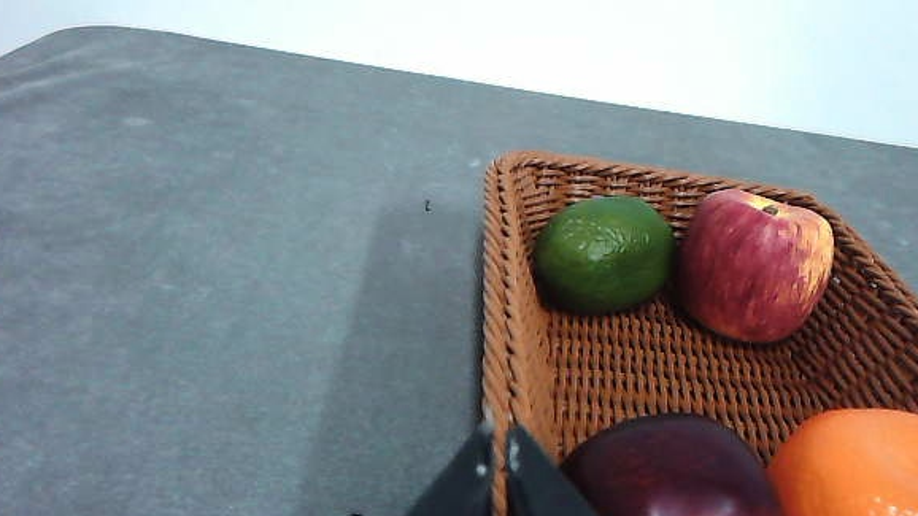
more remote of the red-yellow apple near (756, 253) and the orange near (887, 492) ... the red-yellow apple
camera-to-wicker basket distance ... 322 mm
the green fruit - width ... 70 mm
